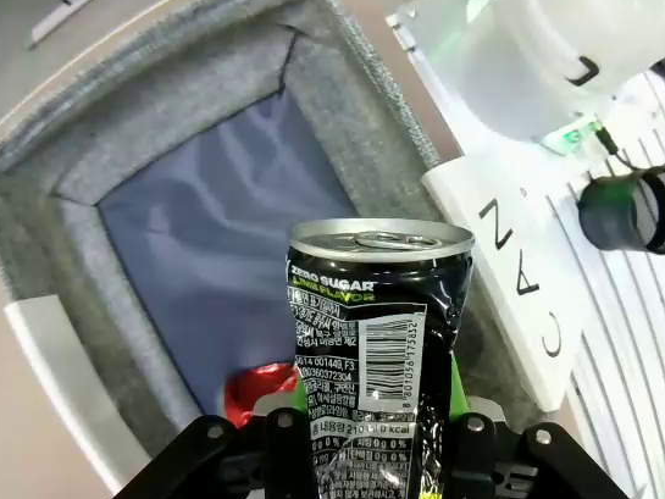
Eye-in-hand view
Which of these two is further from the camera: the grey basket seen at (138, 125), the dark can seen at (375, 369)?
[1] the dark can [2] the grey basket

2

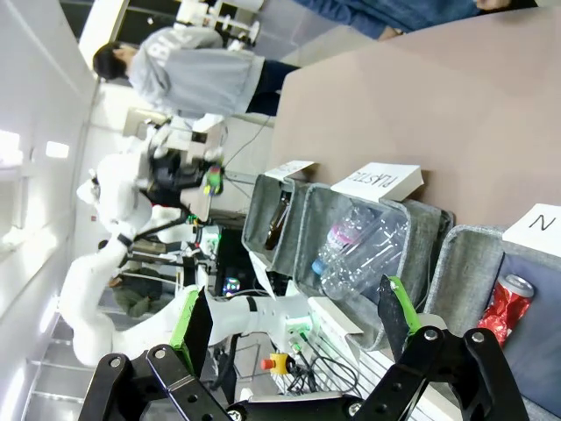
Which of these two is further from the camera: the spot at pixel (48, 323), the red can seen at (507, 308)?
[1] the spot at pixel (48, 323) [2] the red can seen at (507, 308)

1

